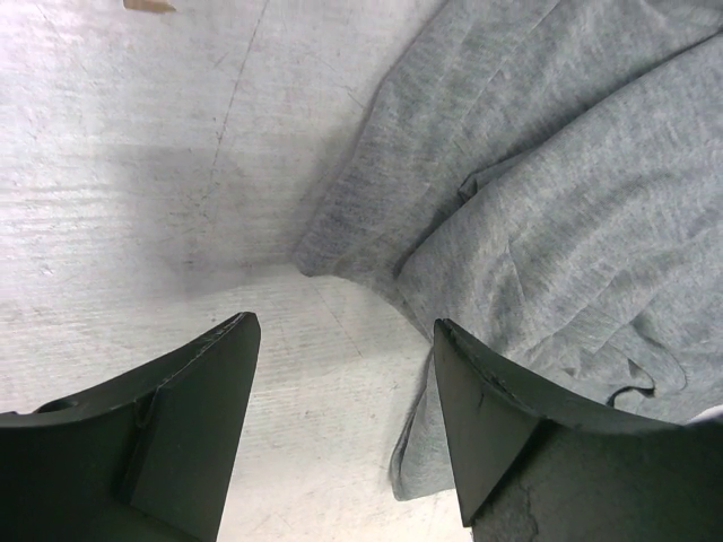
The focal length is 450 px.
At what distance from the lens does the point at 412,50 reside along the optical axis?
0.465 ft

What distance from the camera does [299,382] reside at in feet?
0.65

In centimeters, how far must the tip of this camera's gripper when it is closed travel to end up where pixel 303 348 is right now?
4.7

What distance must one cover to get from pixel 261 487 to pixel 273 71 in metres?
0.20

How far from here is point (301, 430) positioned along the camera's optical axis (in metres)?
0.21

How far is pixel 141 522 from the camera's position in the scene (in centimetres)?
7.6

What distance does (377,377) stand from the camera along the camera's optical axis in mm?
215

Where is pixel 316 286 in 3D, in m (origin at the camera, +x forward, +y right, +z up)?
(0.177, -0.017, -0.004)

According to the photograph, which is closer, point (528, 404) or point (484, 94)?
point (528, 404)

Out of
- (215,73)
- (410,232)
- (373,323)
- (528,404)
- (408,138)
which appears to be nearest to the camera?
(528,404)

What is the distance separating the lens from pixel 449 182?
0.553 feet

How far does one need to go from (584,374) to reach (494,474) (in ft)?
0.57

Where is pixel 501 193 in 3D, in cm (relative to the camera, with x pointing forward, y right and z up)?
(15.5, 4.9, 2.9)

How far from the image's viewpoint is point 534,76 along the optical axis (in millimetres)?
151

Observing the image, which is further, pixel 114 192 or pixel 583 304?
pixel 583 304

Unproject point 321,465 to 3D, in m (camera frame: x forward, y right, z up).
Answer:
(0.234, -0.020, -0.100)

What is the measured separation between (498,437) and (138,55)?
0.13 meters

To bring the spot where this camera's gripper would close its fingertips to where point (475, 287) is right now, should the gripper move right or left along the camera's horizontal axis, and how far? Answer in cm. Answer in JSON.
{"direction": "right", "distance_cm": 4.8}

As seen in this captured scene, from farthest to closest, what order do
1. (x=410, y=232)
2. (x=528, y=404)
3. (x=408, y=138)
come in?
(x=410, y=232), (x=408, y=138), (x=528, y=404)

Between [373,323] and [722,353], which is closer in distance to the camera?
[373,323]

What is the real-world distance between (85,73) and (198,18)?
34 mm

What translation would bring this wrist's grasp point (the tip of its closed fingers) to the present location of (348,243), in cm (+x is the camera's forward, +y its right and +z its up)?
(0.3, 0.1, 2.8)

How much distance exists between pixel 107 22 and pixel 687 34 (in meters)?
0.17

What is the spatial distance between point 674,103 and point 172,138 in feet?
0.54

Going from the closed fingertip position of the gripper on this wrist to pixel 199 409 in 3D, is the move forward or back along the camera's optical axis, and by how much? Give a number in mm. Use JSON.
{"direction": "back", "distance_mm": 51}

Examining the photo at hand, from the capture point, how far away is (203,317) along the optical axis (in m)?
0.17

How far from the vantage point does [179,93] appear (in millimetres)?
128
